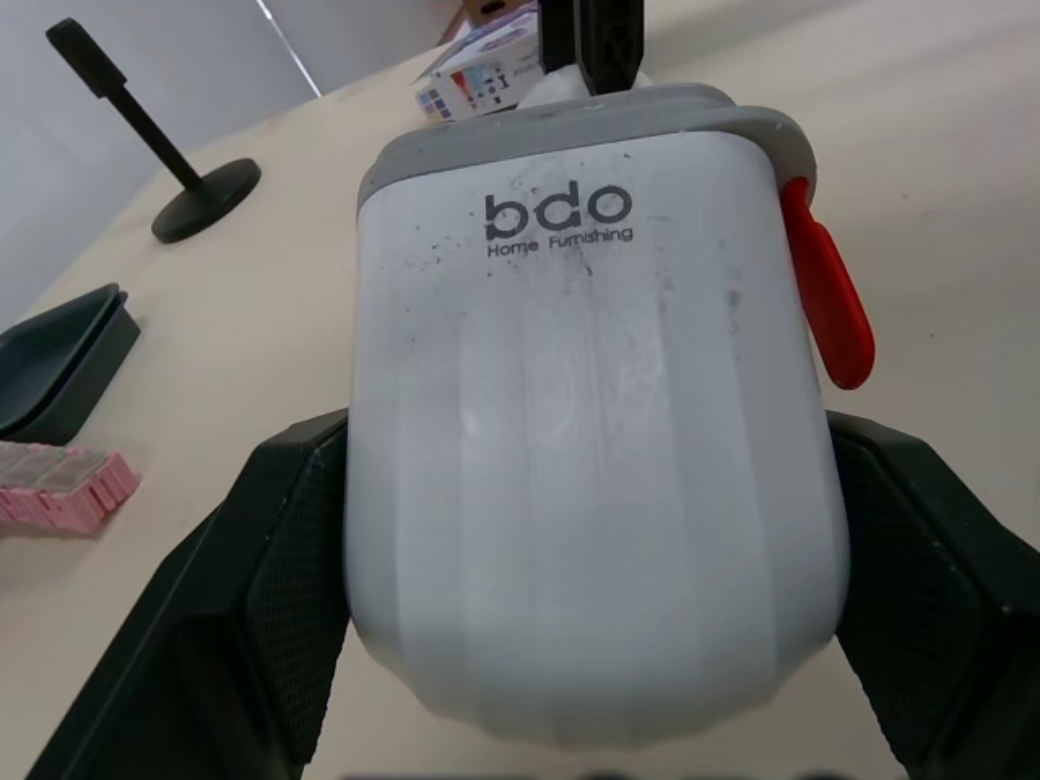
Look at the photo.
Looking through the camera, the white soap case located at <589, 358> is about 72 mm away.
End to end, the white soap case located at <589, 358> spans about 84 mm.
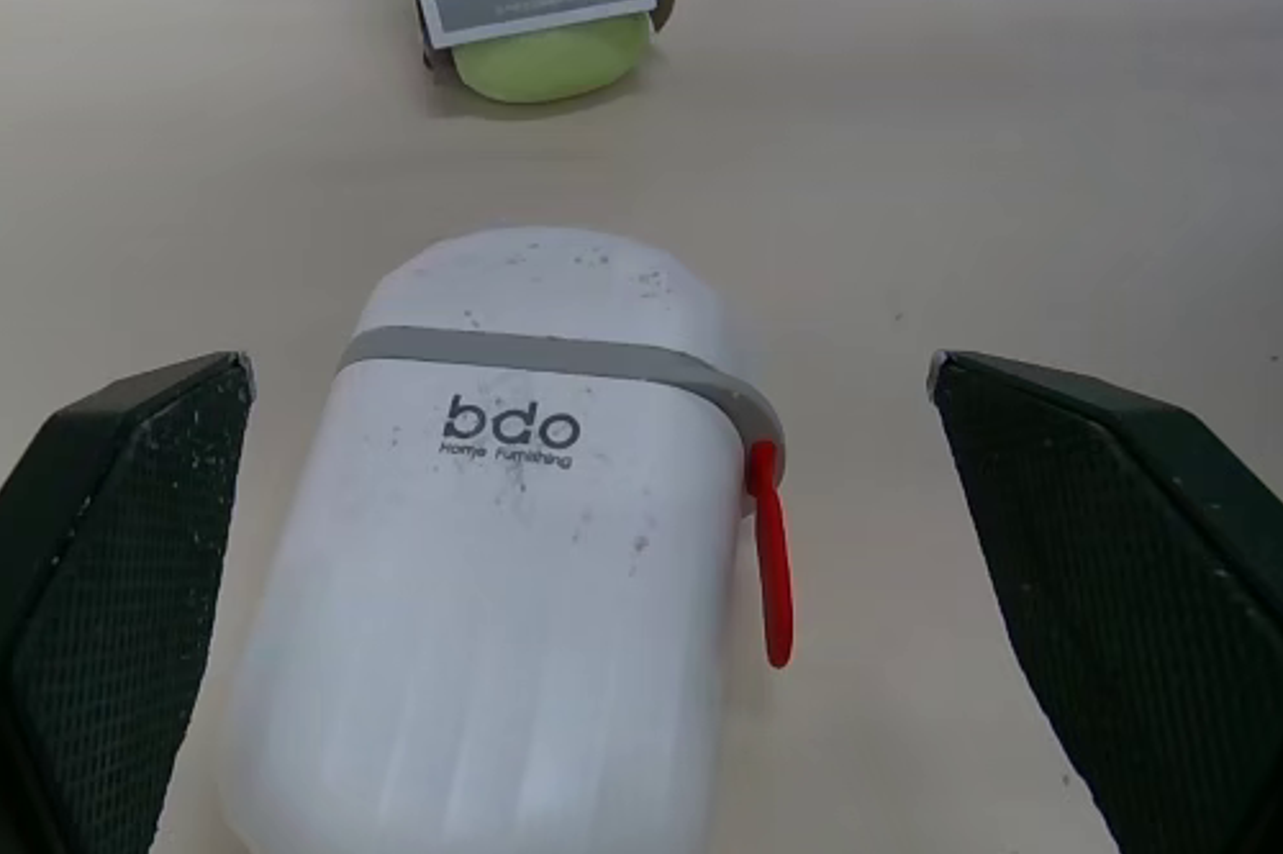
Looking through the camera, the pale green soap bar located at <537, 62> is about 251 mm away.
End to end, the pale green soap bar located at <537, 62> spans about 47 mm.
